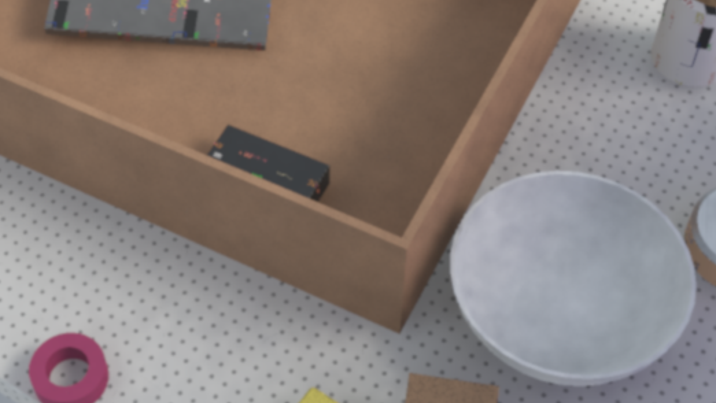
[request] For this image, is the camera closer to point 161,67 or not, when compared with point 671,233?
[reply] nope
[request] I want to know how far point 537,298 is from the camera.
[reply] I'd say 101.3 cm.
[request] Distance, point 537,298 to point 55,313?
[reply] It comes to 36.8 cm.
